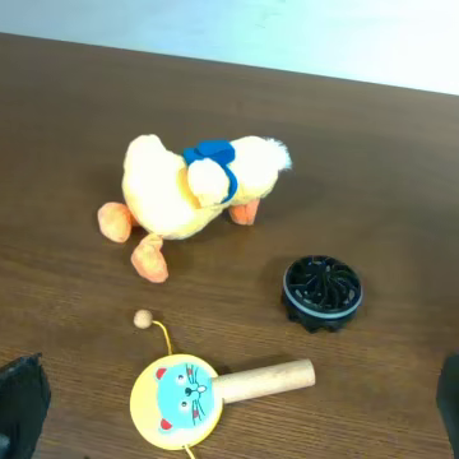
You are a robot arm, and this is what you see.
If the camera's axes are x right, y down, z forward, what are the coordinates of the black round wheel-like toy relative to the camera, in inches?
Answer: (1.9, 1.6, 10.5)
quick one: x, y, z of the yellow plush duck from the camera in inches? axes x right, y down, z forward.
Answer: (-1.7, -1.1, 11.0)
